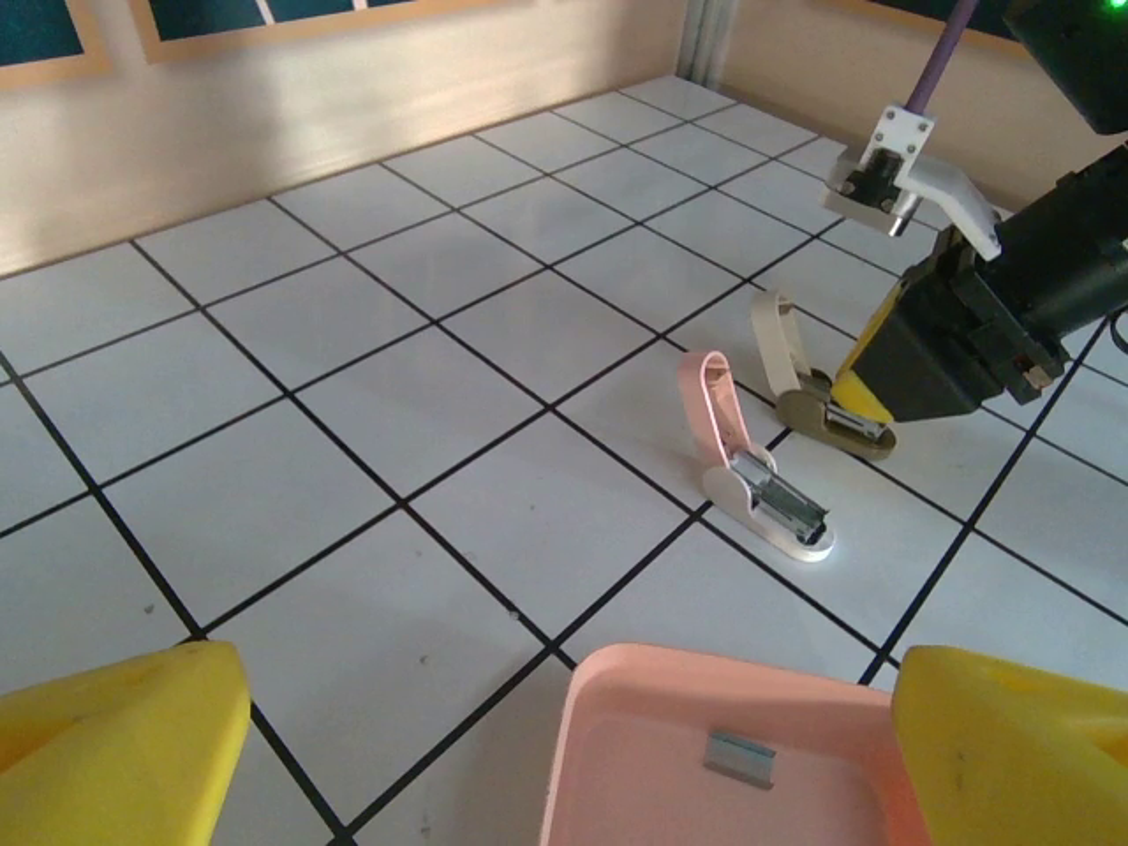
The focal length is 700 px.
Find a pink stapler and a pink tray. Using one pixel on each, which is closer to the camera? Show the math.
Pink stapler: at (762, 480), depth ~ 33.3 cm
Pink tray: at (608, 697), depth ~ 25.7 cm
Compare the depths: 25.7 < 33.3
Answer: pink tray
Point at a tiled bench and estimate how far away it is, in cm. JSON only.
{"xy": [318, 441], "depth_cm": 35.2}
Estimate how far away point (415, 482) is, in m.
0.34
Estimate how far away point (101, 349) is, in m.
0.39
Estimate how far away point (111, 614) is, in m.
0.28
